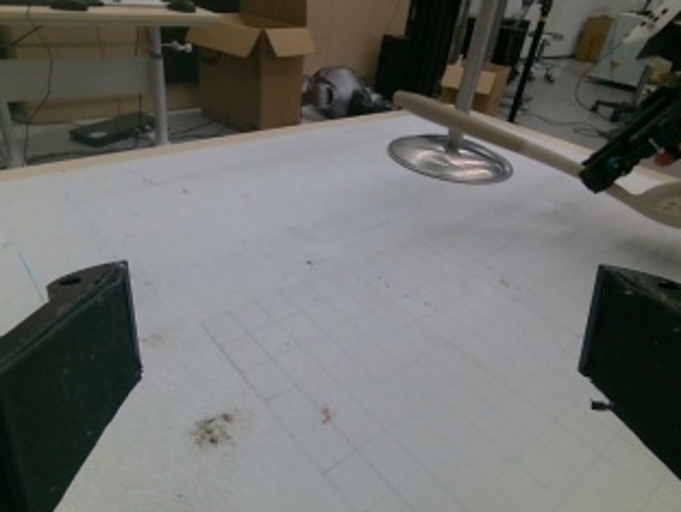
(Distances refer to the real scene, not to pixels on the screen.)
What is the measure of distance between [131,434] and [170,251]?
6.25 inches

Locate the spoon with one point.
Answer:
(505, 138)

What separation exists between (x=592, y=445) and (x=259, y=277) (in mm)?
218

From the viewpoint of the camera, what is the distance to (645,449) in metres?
0.248

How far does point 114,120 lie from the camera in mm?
2199

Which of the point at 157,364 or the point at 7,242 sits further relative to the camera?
the point at 7,242

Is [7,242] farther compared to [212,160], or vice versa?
[212,160]

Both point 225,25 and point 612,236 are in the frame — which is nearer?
point 612,236

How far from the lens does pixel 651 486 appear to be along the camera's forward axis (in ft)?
0.756

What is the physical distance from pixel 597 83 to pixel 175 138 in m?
3.529

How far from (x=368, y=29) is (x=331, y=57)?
0.320 metres

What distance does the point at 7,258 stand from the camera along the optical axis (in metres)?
0.312

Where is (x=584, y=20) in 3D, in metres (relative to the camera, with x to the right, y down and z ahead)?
(2.007, -1.944, 4.014)

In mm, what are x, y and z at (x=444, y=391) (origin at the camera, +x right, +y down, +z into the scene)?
(57, 74, 264)

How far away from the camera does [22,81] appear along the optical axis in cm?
162.9

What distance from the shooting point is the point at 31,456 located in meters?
0.058

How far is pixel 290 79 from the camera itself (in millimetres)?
2218

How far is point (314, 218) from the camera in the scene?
0.414 metres
